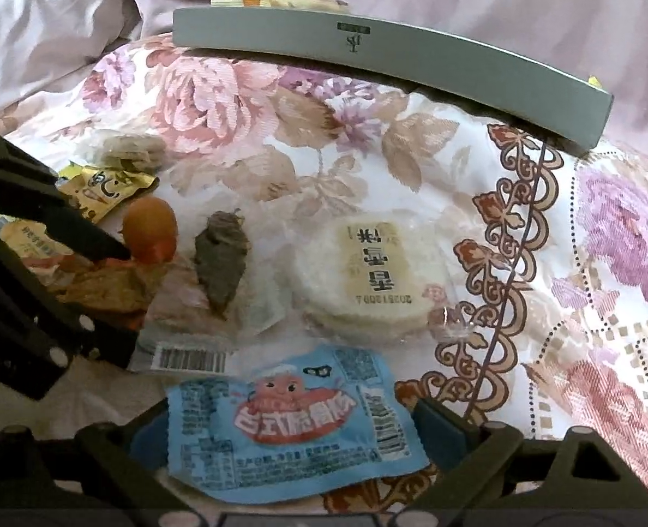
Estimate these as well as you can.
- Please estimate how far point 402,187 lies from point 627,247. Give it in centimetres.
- 14.6 centimetres
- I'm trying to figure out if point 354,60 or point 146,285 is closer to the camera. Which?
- point 146,285
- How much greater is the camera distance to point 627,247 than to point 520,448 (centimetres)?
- 9.6 centimetres
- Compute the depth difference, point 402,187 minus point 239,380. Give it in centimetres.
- 11.2 centimetres
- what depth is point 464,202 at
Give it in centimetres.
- 23.6 centimetres
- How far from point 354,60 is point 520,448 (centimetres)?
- 24.6 centimetres
